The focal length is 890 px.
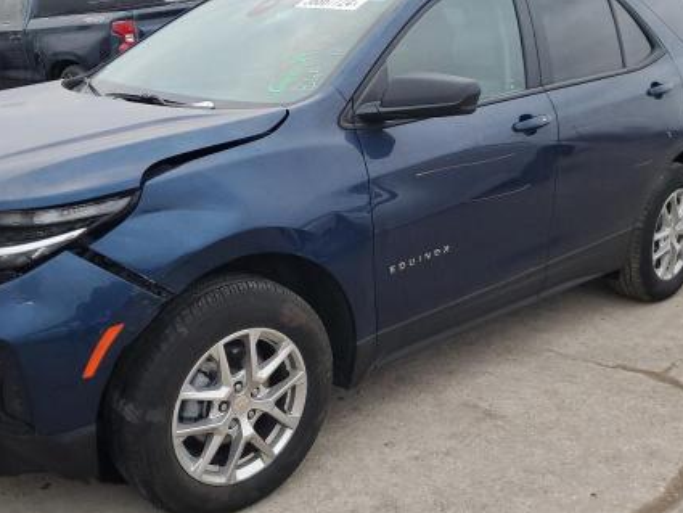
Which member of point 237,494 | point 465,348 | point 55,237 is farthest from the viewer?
point 465,348

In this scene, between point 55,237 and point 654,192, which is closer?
point 55,237

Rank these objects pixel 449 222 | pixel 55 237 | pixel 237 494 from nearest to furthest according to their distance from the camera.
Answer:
pixel 55 237
pixel 237 494
pixel 449 222

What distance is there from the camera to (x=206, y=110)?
3.03 metres

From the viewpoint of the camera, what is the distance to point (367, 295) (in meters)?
3.09

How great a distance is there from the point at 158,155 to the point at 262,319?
59 centimetres

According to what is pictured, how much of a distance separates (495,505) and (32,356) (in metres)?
1.54

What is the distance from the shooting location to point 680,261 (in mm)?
4962

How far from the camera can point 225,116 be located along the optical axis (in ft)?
9.51

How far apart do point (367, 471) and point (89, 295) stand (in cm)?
125

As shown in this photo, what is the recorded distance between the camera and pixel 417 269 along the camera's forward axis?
325 centimetres

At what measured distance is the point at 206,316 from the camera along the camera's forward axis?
258cm

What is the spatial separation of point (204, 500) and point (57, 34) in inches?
345

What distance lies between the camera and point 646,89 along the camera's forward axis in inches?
174

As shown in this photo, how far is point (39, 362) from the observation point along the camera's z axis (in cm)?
234

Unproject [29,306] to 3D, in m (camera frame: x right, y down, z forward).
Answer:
(-0.82, 0.13, 2.32)

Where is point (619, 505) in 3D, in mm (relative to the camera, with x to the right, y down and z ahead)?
(887, 797, 2955)

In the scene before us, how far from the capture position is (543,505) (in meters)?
2.94

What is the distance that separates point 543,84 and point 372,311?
1.40m

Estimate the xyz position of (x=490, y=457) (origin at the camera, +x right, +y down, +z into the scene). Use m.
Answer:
(0.53, 0.71, 3.24)

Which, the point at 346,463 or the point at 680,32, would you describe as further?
the point at 680,32

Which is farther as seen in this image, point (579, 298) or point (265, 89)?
point (579, 298)

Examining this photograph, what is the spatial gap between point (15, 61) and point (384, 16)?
8809 mm
